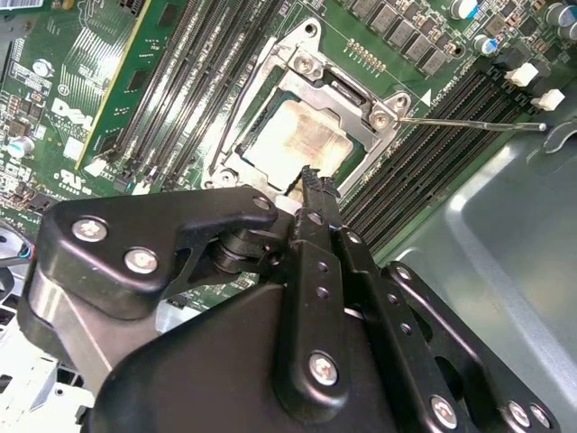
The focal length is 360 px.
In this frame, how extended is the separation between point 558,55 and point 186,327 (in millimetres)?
201

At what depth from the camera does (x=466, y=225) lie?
0.193m

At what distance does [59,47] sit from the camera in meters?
0.159

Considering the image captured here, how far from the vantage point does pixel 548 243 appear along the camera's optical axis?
151 mm

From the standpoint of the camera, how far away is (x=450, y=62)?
166 millimetres

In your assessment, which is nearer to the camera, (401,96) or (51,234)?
(51,234)

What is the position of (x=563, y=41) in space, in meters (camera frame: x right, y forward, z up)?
(0.127, 0.162, 0.080)

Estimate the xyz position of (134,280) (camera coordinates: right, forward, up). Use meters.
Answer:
(-0.027, 0.064, -0.012)

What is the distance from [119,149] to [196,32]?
0.228 feet

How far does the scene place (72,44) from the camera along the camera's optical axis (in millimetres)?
158

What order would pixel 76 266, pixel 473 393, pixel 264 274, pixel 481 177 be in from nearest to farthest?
pixel 76 266 → pixel 473 393 → pixel 264 274 → pixel 481 177

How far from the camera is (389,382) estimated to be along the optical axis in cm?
7.3

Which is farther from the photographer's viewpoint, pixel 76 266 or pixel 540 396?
pixel 540 396

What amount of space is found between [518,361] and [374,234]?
100 millimetres

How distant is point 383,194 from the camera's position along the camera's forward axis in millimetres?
203

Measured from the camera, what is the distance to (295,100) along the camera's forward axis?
6.62 inches

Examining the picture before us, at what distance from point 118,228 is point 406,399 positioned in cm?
6.6
